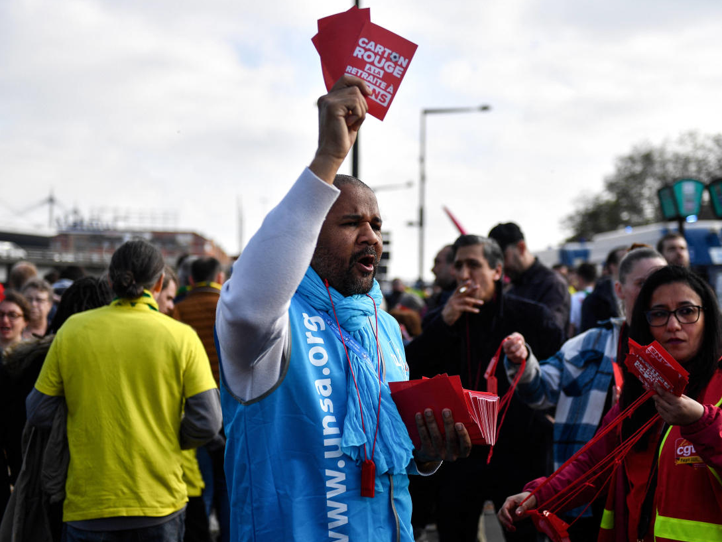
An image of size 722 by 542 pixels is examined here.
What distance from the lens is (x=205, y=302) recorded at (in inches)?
214

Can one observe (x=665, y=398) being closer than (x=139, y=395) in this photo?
Yes

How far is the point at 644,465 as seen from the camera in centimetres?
246

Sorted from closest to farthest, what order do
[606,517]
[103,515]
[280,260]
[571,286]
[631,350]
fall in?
[280,260]
[631,350]
[606,517]
[103,515]
[571,286]

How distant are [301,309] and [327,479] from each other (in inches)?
18.9

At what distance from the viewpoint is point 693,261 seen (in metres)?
16.4

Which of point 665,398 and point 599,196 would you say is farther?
point 599,196

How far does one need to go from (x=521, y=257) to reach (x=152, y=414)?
11.5 feet

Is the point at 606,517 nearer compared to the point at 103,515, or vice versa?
the point at 606,517

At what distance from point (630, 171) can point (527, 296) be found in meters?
47.8

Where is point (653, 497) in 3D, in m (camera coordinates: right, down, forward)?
(1.04, 0.80, 2.34)

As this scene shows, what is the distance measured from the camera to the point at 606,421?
2.86m

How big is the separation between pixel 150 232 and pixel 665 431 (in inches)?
3021

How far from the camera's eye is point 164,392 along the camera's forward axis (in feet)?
10.9

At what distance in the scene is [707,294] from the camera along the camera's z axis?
257 centimetres

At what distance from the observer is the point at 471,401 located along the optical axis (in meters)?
1.86

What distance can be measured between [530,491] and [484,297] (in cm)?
186

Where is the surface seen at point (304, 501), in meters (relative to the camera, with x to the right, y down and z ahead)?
(-0.15, 0.62, 1.79)

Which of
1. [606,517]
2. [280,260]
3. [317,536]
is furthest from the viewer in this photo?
[606,517]

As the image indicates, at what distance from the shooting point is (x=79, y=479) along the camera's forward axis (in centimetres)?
313

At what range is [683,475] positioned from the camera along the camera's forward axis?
2.22 metres

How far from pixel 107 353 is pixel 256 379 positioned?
1.76 meters

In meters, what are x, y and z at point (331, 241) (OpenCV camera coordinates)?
(-0.09, -0.09, 2.07)
